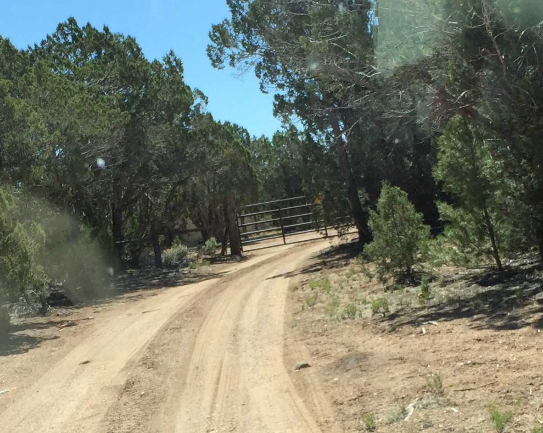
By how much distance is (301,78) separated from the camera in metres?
18.5

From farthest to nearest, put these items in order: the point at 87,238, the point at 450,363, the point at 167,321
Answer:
the point at 87,238
the point at 167,321
the point at 450,363

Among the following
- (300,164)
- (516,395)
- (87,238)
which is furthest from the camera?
(300,164)

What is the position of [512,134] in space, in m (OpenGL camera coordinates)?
(3.80, 1.29, -10.50)

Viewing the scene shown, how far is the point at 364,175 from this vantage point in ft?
82.9

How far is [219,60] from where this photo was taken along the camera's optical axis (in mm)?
20218

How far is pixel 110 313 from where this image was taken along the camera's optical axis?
1740 cm

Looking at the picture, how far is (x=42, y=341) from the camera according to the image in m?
13.8

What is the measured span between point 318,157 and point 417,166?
3949 millimetres

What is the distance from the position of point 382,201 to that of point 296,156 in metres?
17.6

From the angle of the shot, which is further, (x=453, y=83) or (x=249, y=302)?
(x=249, y=302)

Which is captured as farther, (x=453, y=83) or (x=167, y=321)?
(x=167, y=321)

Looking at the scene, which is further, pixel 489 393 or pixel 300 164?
pixel 300 164

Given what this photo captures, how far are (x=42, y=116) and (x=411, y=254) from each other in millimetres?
10366

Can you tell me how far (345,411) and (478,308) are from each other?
4.35 m

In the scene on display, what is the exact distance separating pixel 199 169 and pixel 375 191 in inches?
288

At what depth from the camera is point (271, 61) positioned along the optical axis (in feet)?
61.8

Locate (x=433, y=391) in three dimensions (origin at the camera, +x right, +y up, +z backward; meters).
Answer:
(1.58, -1.70, -6.51)

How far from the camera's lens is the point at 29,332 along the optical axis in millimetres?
15166

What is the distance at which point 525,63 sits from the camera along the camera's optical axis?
10.5 meters

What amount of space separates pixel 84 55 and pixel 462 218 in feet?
55.9

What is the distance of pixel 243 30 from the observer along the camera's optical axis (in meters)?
19.7

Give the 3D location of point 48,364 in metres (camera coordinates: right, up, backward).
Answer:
(-3.75, -2.50, -11.24)
